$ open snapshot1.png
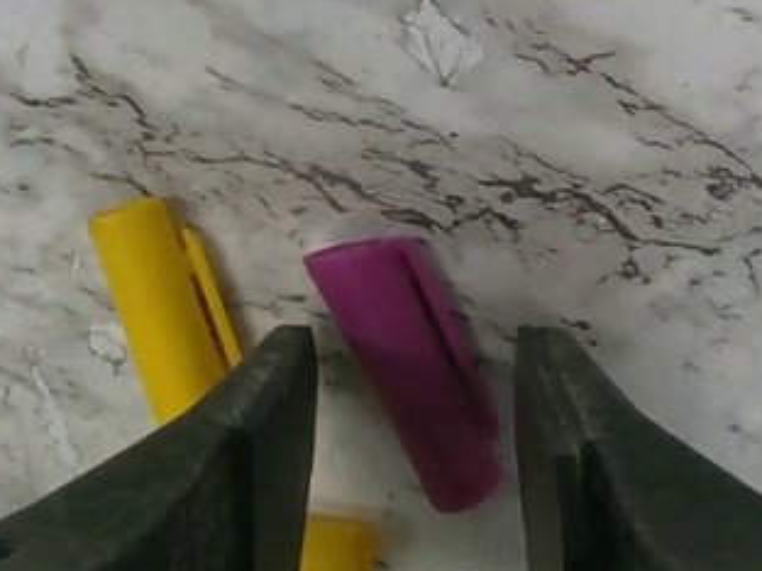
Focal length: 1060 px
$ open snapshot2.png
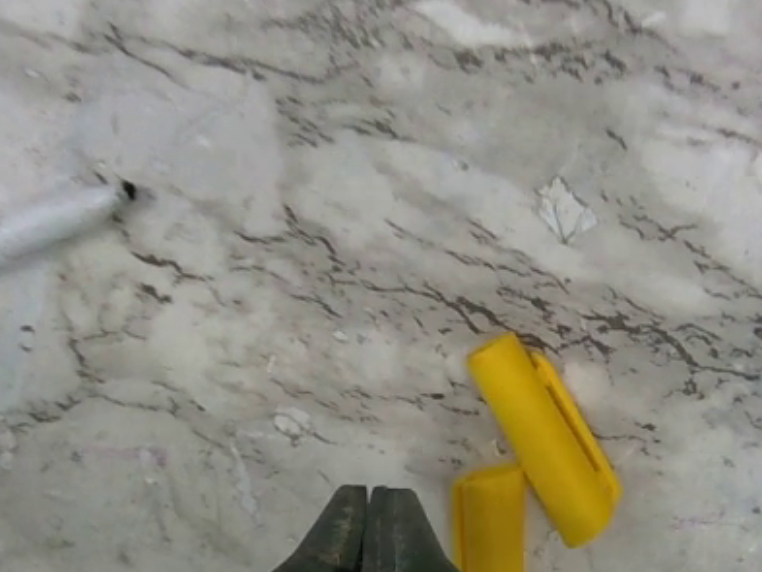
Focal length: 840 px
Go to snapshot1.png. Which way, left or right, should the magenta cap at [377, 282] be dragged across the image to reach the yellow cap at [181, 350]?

Left

